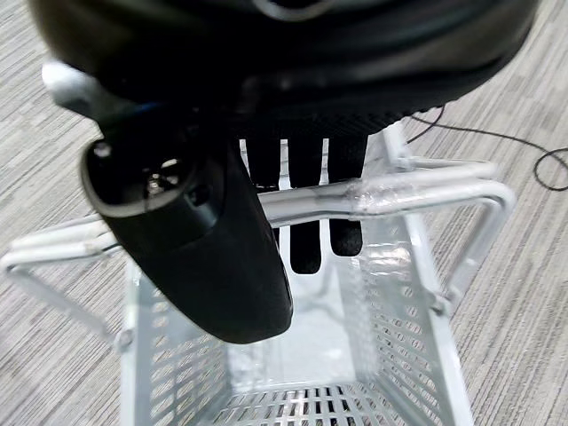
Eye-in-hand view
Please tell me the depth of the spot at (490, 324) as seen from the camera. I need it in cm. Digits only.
56.2

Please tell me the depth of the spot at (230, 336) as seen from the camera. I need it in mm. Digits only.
89

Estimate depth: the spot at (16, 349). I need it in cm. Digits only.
65.7

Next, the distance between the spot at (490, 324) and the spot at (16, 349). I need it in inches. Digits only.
43.7

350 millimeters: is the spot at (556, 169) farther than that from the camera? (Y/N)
Y

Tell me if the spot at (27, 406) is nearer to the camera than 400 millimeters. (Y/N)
N

